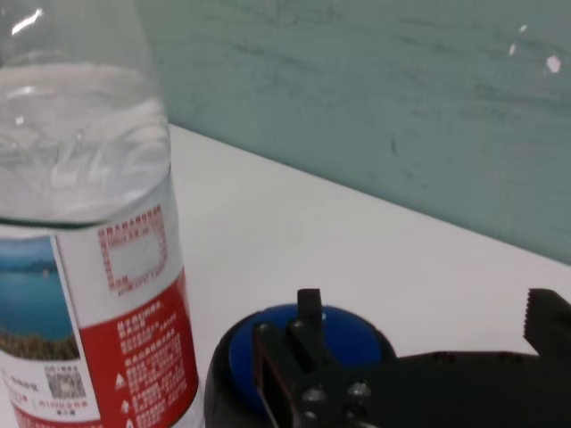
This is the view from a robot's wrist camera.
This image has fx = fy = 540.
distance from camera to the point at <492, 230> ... 39 cm
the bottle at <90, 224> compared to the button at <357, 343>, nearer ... the bottle
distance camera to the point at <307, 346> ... 14 cm
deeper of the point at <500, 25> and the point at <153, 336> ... the point at <500, 25>
